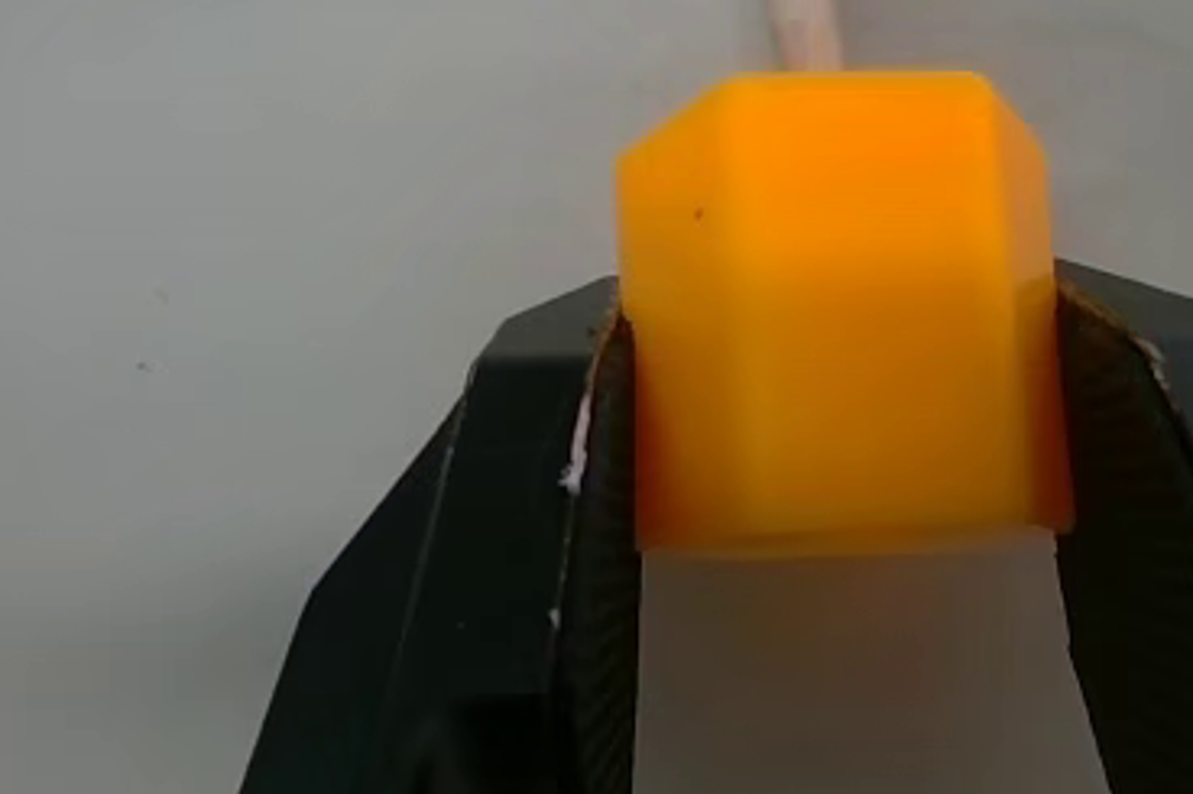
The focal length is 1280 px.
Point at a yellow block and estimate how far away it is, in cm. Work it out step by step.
Pixel: (831, 299)
Edge pixels: (823, 72), (856, 551)
Size in the image = √((856 − 823)² + (551 − 72)²) = 480 px
Actual size ≈ 3.0 cm
Distance = focal length × actual size ÷ size in the image = 1280 × 3.0 ÷ 480 = 8.0 cm
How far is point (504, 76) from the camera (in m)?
0.111
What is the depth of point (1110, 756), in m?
0.080
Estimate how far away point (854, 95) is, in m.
0.081
